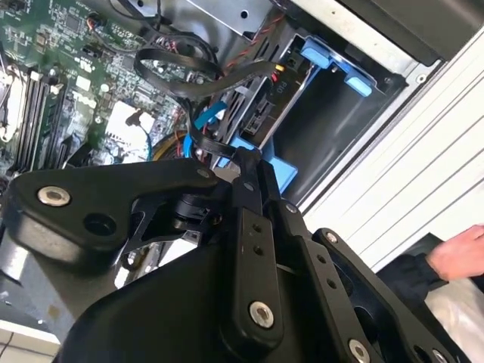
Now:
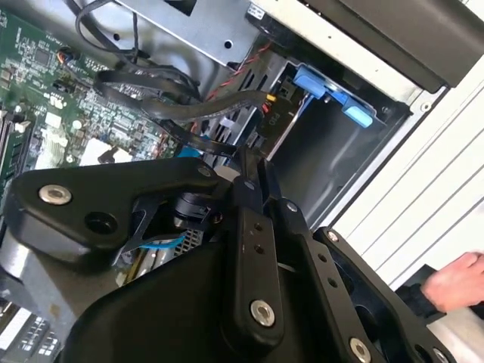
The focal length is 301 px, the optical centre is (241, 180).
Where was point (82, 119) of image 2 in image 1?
[109, 83]
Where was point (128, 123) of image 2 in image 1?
[151, 87]
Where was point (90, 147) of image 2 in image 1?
[116, 110]
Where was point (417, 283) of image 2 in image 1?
[422, 253]
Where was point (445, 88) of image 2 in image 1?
[439, 61]
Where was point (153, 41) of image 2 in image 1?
[175, 8]
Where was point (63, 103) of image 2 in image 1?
[92, 67]
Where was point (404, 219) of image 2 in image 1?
[410, 189]
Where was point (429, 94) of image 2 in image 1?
[425, 67]
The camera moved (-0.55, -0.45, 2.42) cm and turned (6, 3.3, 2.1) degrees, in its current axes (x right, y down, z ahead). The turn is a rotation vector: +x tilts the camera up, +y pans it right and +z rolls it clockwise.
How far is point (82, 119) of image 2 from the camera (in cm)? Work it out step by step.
Same point in image 1: (109, 83)
Lens distortion: small
With the camera's turn undone = (109, 83) rotated by (-6, -3.3, -2.1) degrees = (89, 120)
Shift in x = 89 - 82 = 7 px, too small to triangulate
Depth by eye ≈ 29.3 cm
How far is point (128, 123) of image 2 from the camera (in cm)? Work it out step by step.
Same point in image 1: (151, 87)
Lens distortion: small
With the camera's turn undone = (151, 87) rotated by (-6, -3.3, -2.1) degrees = (132, 123)
Shift in x = 132 - 128 = 4 px, too small to triangulate
Depth by eye ≈ 29.7 cm
